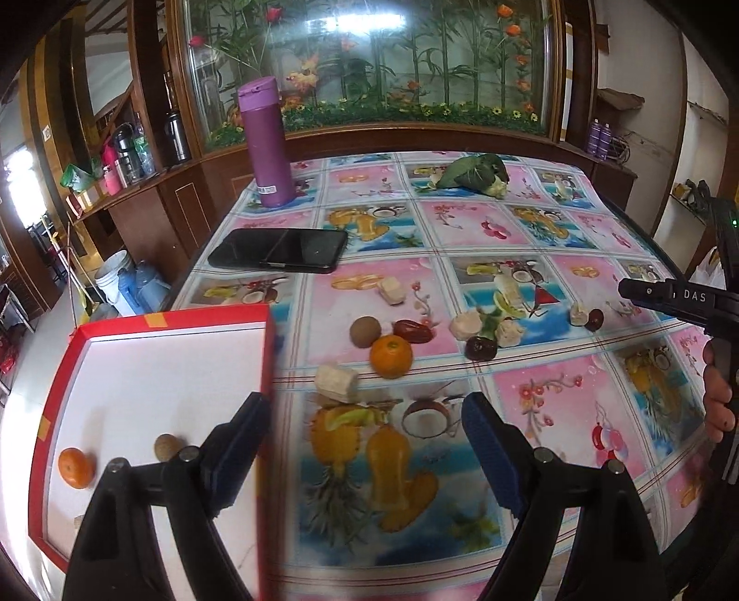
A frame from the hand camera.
I'd like the distance from the camera to the point at (x=204, y=475). Tell me briefly.
=> 6.2 centimeters or so.
i need the depth for the point at (x=211, y=215)
Tell me briefly.
=> I'd say 126.2 centimeters.
depth check: the point at (x=289, y=277) beyond the point at (x=343, y=82)?
=> no
